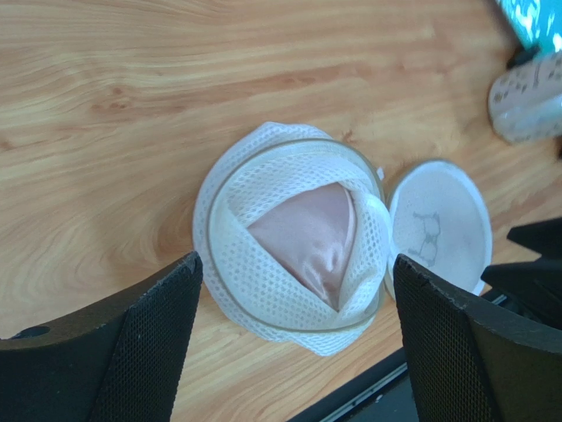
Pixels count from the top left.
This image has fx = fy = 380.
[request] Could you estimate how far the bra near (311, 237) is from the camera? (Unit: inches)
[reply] Approximately 10.3in.
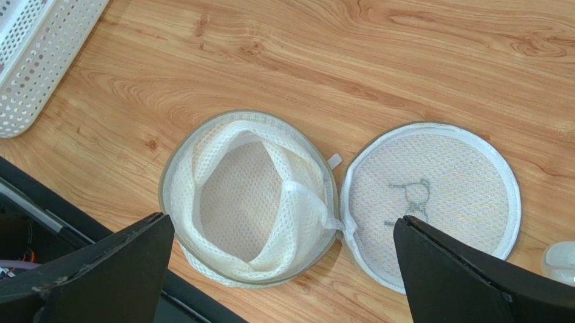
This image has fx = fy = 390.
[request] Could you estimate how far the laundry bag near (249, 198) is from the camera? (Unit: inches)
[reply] Approximately 16.6in.
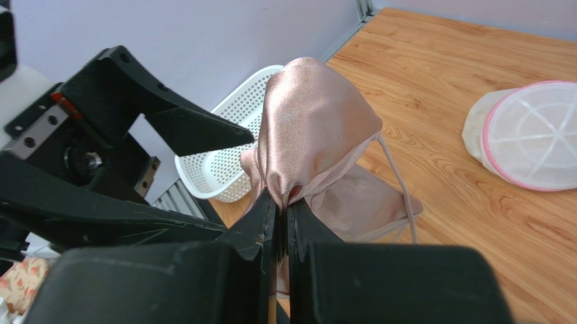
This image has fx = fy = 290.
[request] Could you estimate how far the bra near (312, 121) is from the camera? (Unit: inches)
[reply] Approximately 5.2in.
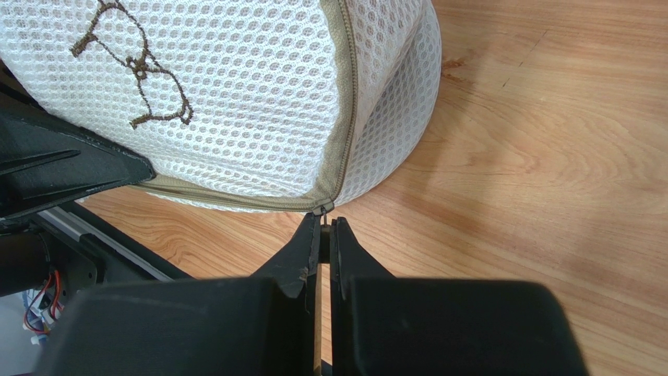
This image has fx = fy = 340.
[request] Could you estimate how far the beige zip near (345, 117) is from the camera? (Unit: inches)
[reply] Approximately 4.8in.
